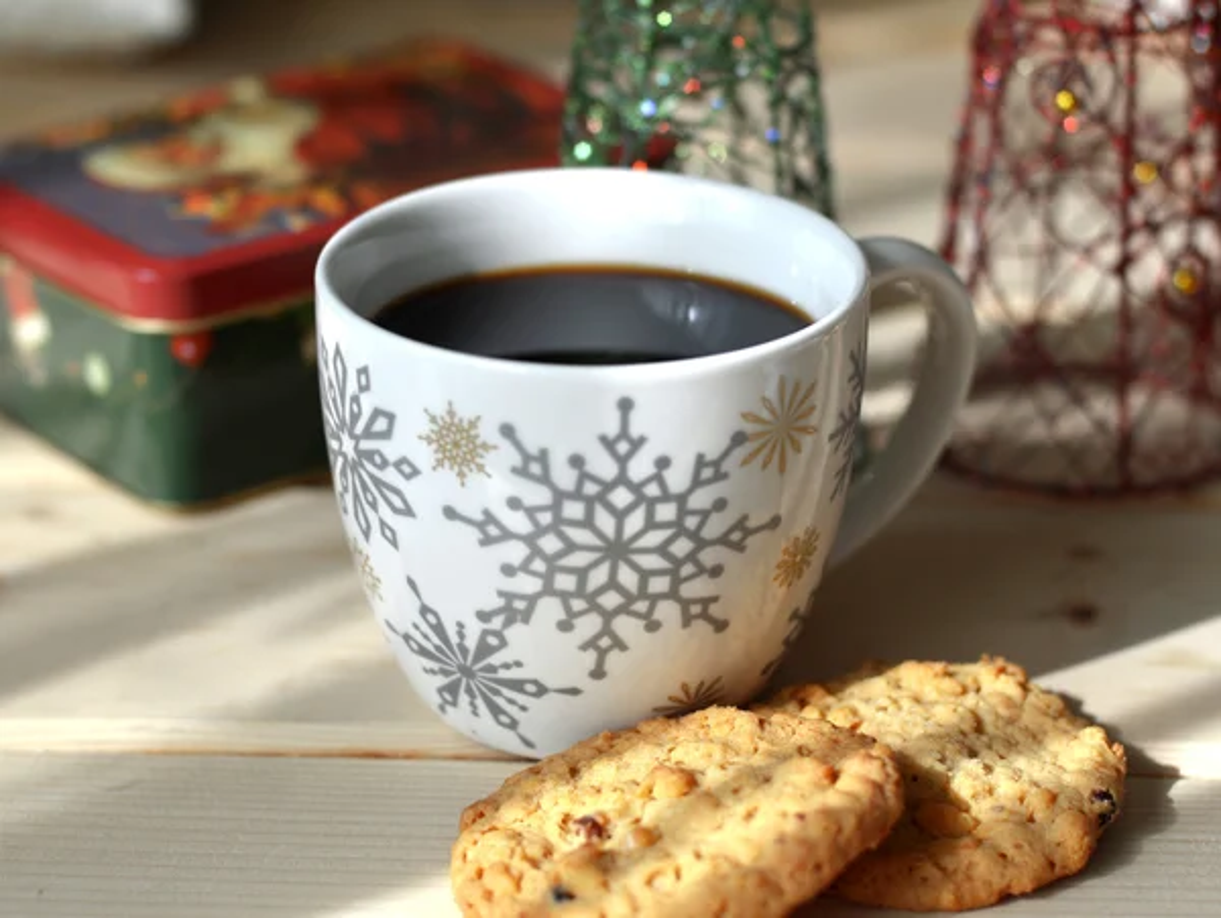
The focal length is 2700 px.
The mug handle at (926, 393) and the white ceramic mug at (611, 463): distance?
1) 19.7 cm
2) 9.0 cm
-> 2
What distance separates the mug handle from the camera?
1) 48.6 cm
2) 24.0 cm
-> 1
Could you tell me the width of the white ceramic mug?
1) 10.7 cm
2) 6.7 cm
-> 1
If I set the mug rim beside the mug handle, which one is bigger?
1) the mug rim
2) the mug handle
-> 1
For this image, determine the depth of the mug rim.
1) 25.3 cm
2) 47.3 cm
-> 2
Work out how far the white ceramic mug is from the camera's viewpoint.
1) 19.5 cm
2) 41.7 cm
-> 2
